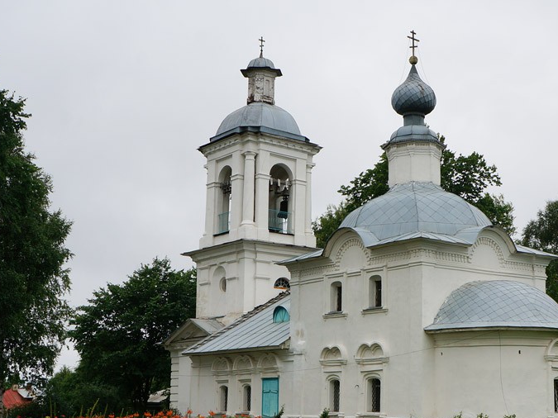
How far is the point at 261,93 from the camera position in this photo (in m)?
29.8

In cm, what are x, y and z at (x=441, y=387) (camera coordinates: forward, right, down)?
(1778, 354, 388)

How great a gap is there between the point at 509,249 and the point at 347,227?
156 inches

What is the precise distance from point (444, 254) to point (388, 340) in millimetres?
2363

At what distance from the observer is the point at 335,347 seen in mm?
19986

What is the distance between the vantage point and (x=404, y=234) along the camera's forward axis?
62.9 ft

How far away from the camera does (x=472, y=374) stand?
1733 centimetres

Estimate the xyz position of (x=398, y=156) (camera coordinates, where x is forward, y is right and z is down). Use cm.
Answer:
(2232, 322, -142)

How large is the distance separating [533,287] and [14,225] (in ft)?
43.1

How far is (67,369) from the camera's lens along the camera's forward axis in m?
65.6

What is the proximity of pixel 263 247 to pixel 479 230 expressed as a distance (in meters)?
9.63

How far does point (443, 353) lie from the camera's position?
17.9m

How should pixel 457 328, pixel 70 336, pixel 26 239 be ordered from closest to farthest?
1. pixel 457 328
2. pixel 26 239
3. pixel 70 336

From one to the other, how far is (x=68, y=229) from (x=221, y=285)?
213 inches

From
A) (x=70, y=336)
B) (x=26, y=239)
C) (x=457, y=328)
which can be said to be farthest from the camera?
(x=70, y=336)

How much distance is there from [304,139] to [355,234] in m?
9.92

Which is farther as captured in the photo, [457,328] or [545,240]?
[545,240]

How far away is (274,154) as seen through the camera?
2854cm

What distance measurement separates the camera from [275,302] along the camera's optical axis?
26.2m

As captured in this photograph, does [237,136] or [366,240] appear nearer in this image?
[366,240]

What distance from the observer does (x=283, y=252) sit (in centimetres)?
2785

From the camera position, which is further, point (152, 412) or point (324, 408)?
point (152, 412)

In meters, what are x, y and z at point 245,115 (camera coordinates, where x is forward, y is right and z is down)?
(28.99, -1.14, -3.26)
